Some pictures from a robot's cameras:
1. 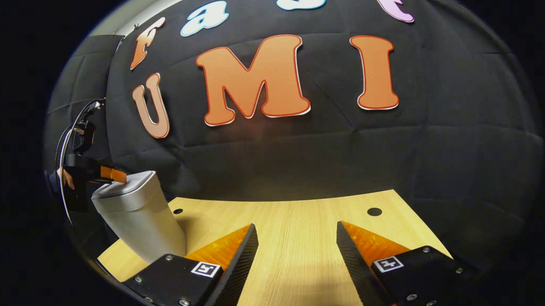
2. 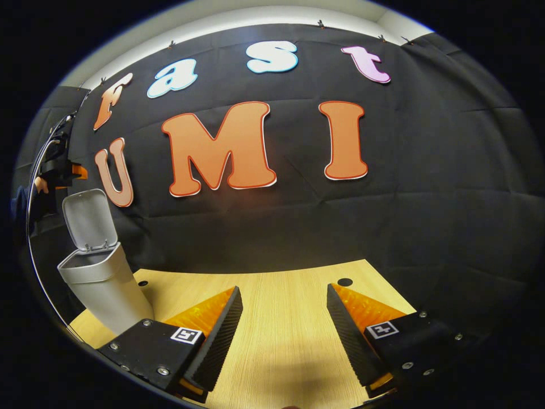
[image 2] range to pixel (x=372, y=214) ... 0.596 meters.
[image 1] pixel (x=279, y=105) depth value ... 0.505 meters.
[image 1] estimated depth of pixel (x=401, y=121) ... 0.457 meters.
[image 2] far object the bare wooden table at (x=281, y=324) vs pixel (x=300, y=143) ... Pixel (x=300, y=143).
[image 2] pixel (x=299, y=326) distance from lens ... 0.360 meters.
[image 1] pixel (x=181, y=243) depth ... 0.397 meters.
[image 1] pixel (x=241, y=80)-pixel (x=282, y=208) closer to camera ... Pixel (x=241, y=80).
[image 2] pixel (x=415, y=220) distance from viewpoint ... 0.589 meters.
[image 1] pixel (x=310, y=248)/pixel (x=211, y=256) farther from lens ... Pixel (x=310, y=248).
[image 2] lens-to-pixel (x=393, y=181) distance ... 0.562 meters.
